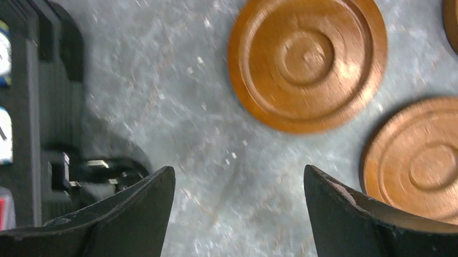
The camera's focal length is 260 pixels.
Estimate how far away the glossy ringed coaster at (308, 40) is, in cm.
18.1
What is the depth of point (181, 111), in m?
0.200
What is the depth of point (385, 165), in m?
0.195
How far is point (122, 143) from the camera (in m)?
0.208
